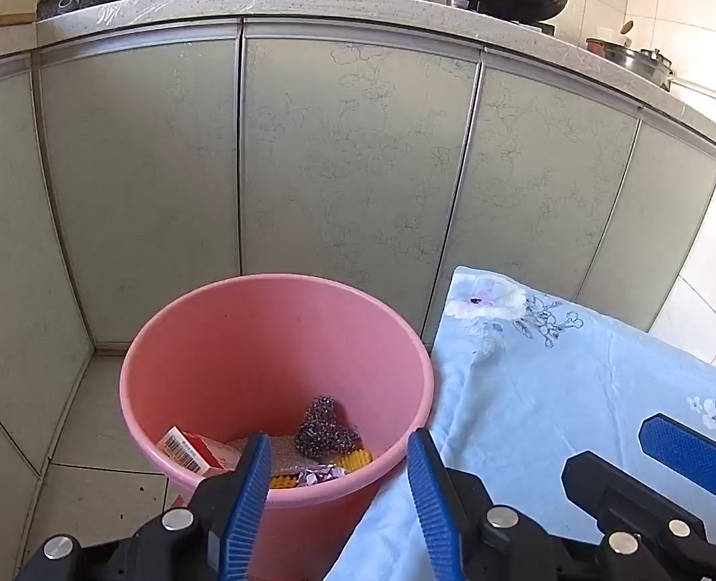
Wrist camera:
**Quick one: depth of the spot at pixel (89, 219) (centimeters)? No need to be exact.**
The depth is 67 cm.

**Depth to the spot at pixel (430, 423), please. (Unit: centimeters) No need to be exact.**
Depth: 27 cm.

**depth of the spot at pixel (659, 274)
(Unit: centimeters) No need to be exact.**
96 cm, roughly.

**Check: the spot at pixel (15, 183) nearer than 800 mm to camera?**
yes

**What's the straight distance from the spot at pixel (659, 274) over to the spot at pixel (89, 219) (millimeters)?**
Just about 1402 mm.

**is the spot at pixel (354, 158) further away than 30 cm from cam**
yes

